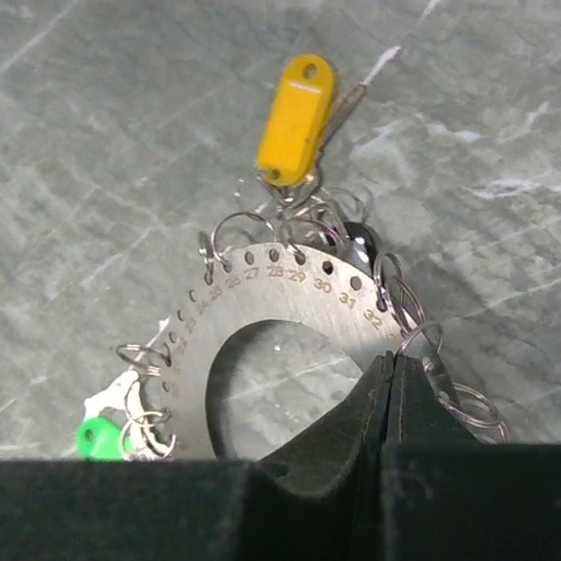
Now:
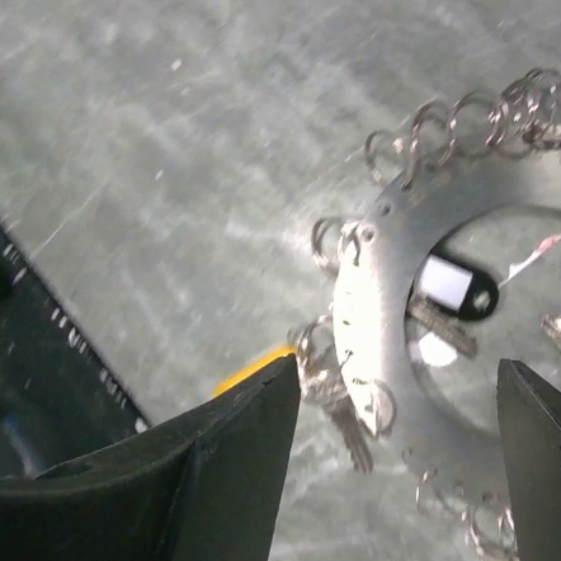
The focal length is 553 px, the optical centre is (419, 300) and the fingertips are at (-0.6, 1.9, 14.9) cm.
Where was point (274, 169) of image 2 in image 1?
out of view
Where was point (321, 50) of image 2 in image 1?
[18, 156]
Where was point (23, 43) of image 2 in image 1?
out of view
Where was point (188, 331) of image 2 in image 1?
out of view
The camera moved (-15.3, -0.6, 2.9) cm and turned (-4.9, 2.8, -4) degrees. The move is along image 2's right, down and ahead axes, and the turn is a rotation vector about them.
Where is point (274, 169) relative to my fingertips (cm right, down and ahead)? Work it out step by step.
In image 1: out of view, so can't triangulate
Depth ≈ 21.5 cm
Right of the camera = (x - centre x) · depth / focal length = (274 - 419) · 21.5 / 553 = -5.6 cm
Down from the camera = (y - centre y) · depth / focal length = (169 - 300) · 21.5 / 553 = -5.1 cm
Offset = (right, down, depth) - fingertips = (-5.6, -5.1, 21.5) - (-0.6, 1.9, 14.9) = (-5.0, -7.0, 6.6) cm
Between the fingers? no
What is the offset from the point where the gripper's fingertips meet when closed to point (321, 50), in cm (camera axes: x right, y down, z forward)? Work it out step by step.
In image 1: (18, 156)
Lens distortion: small
With the camera's turn undone = (18, 156) rotated by (4.9, -2.8, 4) degrees = (-24, 67)
Disparity in x = -24 - 321 = -345 px
Pixels from centre = -24 - 419 = -443 px
Depth = (focal length · move right - pixels from centre · move ahead) / disparity = (553 · (-15.3) - (-443) · 2.9) / (-345) = (-8460.9 - (-1284.7)) / (-345) = -7176.2 / (-345) = 20.8 cm
Right of the camera = (x - centre x) · depth / focal length = (321 - 419) · 20.8 / 553 = -3.7 cm
Down from the camera = (y - centre y) · depth / focal length = (50 - 300) · 20.8 / 553 = -9.4 cm
Offset = (right, down, depth) - fingertips = (-3.7, -9.4, 20.8) - (-0.6, 1.9, 14.9) = (-3.1, -11.3, 5.9) cm
Between the fingers? no
